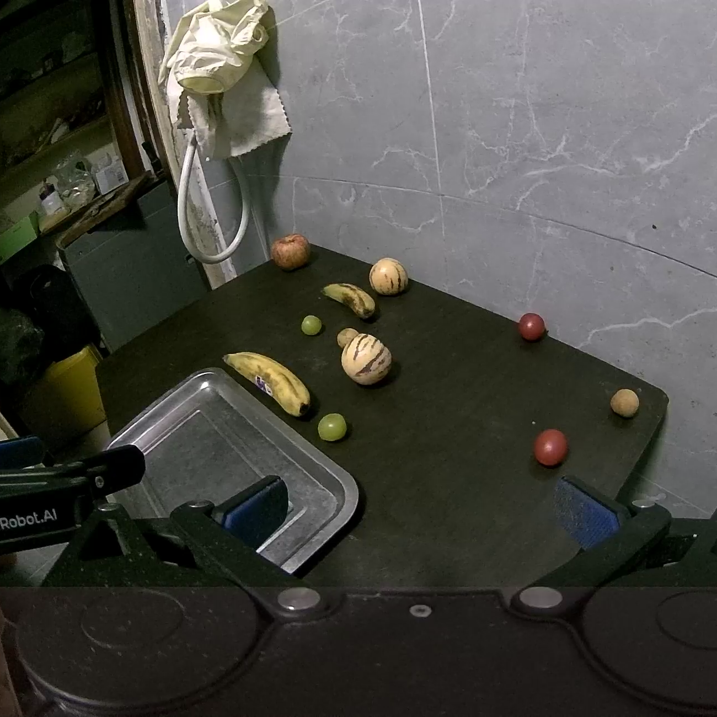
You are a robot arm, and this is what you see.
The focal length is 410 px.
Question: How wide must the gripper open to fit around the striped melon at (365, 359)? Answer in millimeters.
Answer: 51 mm

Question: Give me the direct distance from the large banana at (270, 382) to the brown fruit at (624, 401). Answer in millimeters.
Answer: 365 mm

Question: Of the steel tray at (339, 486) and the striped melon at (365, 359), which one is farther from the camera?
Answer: the striped melon

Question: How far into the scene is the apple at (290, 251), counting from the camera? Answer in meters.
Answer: 0.656 m

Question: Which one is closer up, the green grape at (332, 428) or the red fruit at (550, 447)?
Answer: the red fruit

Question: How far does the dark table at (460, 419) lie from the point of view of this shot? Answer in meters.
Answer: 0.402 m

